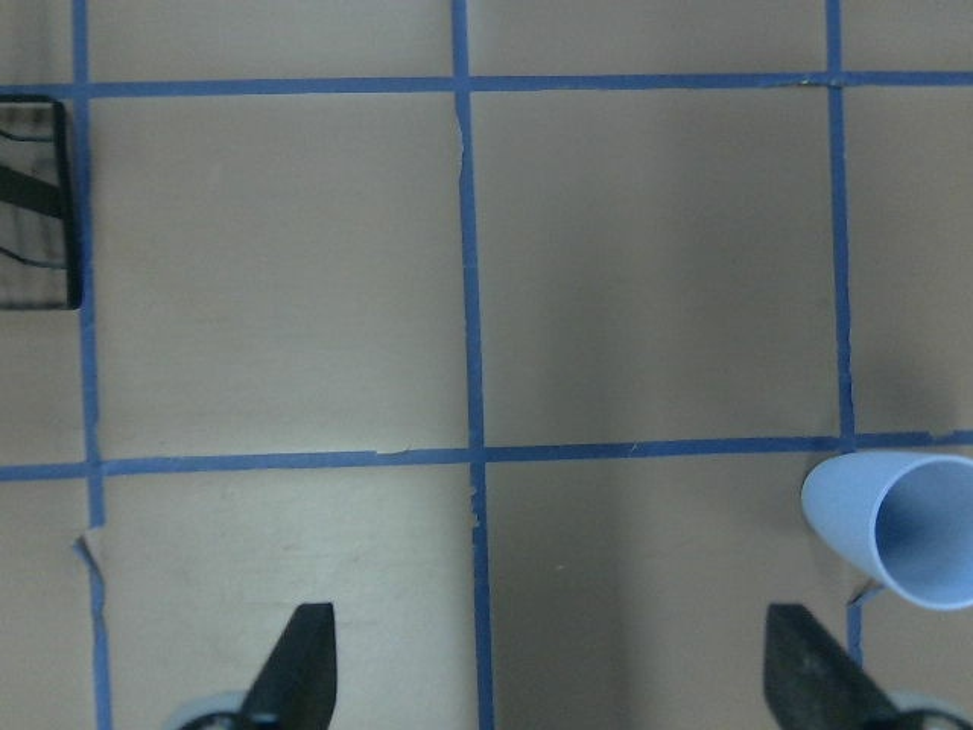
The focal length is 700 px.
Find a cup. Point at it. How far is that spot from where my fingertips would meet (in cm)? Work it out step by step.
Where the fingertips would meet: pixel (545, 620), depth: about 16.0 cm
Cup: pixel (893, 510), depth: about 44.9 cm
Ahead = object depth - fingertip depth = 44.9 - 16.0 = 28.9 cm
Right of the fingertips: about 24.4 cm
Down from the fingertips: about 3.3 cm
Distance = sqrt(ahead^2 + right^2 + down^2) = sqrt(28.9^2 + 24.4^2 + 3.3^2) = 38.0 cm
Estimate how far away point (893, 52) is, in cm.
46.0
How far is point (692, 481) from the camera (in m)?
0.45
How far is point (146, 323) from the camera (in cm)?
44.4
